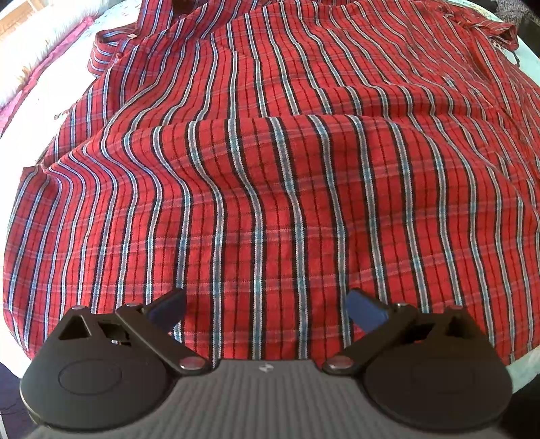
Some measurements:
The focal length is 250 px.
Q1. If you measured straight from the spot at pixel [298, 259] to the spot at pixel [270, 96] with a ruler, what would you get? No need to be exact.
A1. Around 14 cm.

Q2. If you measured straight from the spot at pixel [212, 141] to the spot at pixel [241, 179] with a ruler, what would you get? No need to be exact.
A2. Around 3 cm.

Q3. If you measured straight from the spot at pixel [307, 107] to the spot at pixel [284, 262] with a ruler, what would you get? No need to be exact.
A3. Around 12 cm.

